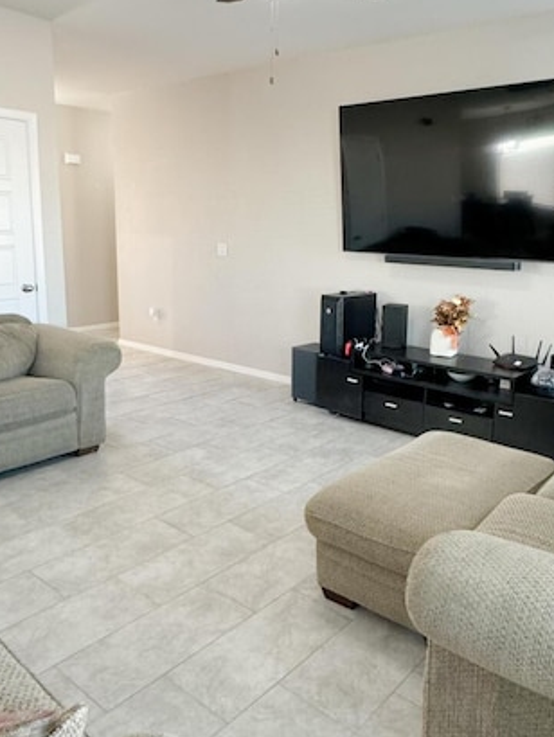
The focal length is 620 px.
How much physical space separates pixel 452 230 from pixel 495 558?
306 centimetres

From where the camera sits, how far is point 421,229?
4.12 metres

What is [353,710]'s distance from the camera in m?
1.82

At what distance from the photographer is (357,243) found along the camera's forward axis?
4532 mm

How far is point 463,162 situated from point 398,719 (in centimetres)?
318

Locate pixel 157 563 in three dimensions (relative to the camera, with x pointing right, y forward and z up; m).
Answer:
(-0.46, 2.62, -0.76)

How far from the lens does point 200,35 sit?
13.9 feet

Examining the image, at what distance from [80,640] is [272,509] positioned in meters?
1.09

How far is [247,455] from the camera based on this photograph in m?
3.76

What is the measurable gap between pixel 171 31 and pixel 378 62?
1.45m

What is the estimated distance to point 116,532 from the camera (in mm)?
2878

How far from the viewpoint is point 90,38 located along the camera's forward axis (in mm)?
4471

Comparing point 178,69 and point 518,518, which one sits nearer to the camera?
point 518,518

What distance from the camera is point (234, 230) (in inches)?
218

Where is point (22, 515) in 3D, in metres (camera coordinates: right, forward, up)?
(-1.15, 3.08, -0.66)

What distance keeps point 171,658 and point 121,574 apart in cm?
57

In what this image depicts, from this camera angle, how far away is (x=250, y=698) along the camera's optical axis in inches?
74.2

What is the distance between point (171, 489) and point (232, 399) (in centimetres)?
168

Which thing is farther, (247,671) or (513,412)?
(513,412)

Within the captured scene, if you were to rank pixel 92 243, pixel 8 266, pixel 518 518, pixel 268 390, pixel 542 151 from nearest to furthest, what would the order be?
pixel 518 518, pixel 542 151, pixel 8 266, pixel 268 390, pixel 92 243

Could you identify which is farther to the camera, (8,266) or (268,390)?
(268,390)

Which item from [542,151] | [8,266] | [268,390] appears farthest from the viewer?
[268,390]

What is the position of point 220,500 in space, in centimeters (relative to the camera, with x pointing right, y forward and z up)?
(-26, 316, -63)
